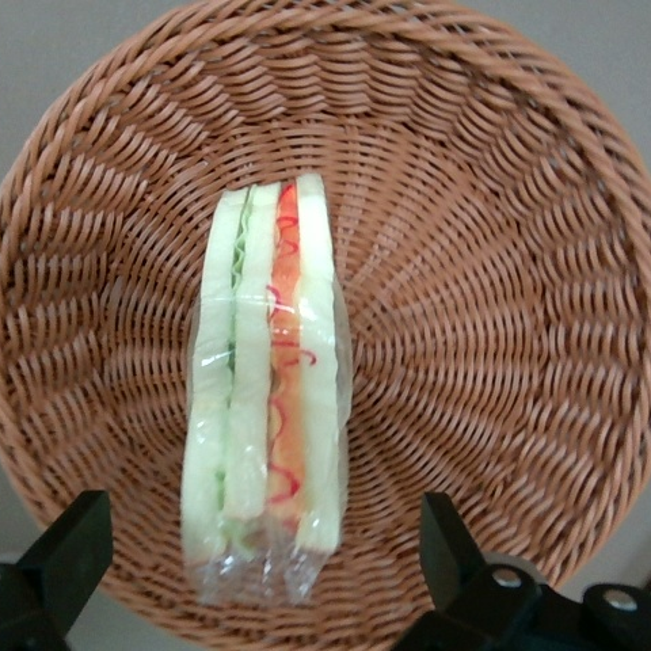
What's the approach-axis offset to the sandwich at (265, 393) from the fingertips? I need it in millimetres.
Around 10 millimetres to go.
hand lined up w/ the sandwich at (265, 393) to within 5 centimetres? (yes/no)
yes
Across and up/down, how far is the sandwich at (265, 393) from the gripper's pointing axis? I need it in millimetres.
The gripper should go 2 millimetres to the left and 32 millimetres up.
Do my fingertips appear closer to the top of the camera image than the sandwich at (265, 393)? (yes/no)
No.
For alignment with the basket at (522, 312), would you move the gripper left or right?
Right for the basket at (522, 312).
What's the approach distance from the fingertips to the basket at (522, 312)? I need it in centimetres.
9.5 centimetres ahead.
